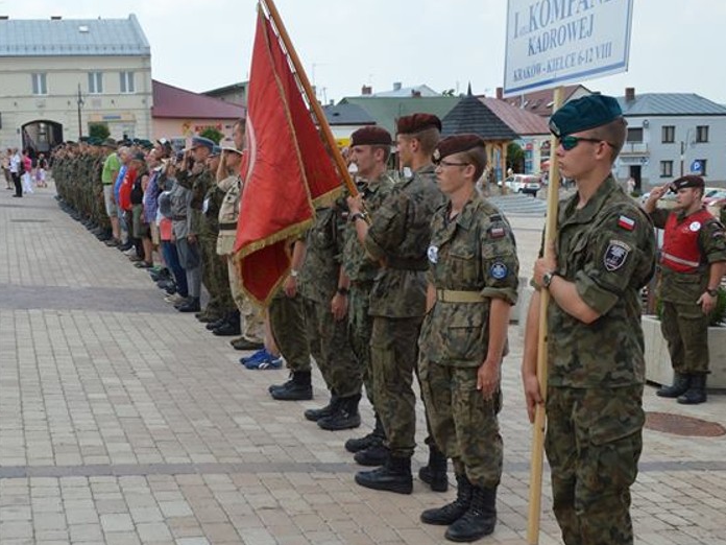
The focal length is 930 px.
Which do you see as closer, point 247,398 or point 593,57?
point 593,57

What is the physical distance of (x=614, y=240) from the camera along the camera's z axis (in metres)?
3.54

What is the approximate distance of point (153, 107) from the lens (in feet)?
211

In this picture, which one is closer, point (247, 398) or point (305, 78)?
point (305, 78)

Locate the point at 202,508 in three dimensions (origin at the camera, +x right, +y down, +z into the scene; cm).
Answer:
(-85, 126, 490)

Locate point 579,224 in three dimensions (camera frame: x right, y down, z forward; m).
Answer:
(0.84, -0.19, 3.73)

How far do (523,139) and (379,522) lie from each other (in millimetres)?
76399

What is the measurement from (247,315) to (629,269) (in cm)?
600

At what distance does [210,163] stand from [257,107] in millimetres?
4308

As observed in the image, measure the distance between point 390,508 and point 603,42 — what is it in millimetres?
2648

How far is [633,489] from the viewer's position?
226 inches

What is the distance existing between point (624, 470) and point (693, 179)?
516 cm

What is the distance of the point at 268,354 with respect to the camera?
27.9 feet

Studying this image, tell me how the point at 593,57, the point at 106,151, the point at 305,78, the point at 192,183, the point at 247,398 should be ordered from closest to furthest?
the point at 593,57 → the point at 305,78 → the point at 247,398 → the point at 192,183 → the point at 106,151

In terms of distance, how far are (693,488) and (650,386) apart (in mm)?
3251

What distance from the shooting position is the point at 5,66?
5942 centimetres

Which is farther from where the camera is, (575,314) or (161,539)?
(161,539)

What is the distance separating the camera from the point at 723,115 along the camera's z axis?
75547mm

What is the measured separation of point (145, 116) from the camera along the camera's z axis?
2453 inches

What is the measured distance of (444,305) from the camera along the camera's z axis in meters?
4.68

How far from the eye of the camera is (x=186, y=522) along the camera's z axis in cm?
469

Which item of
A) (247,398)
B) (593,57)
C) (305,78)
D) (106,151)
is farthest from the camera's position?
(106,151)

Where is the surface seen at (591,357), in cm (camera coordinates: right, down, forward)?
(88, 33, 368)
